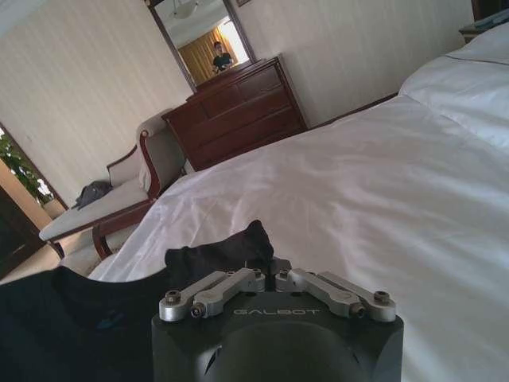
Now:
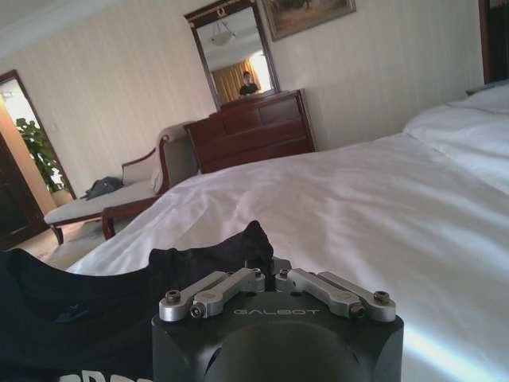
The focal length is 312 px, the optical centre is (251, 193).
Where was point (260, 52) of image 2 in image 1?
[227, 18]
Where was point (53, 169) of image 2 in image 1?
[39, 181]
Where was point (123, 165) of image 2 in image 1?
[108, 167]
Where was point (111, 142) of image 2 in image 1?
[90, 144]
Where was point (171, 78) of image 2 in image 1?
[138, 65]
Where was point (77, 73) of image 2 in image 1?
[36, 77]
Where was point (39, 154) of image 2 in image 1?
[20, 168]
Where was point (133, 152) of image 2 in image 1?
[115, 151]
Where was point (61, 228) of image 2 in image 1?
[59, 242]
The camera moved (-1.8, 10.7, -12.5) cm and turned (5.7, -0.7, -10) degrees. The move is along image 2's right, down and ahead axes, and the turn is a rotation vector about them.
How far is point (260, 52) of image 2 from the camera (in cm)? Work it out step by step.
Same point in image 1: (227, 18)
Lens distortion: small
Without the rotation = (227, 18) rotated by (-5.7, 0.7, 10) degrees = (259, 56)
Disparity in y = 56 - 52 = 4 px, too small to triangulate
Depth by eye ≈ 306.6 cm
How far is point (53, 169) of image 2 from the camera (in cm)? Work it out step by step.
Same point in image 1: (39, 181)
Lens distortion: small
Without the rotation = (39, 181) rotated by (-5.7, 0.7, 10) degrees = (48, 176)
Disparity in y = 176 - 169 = 7 px, too small to triangulate
Depth by eye ≈ 485.5 cm
